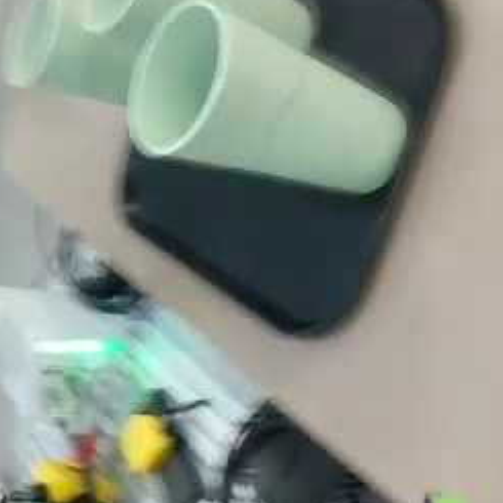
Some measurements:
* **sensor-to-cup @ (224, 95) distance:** 14 inches
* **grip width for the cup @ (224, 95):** 3 inches
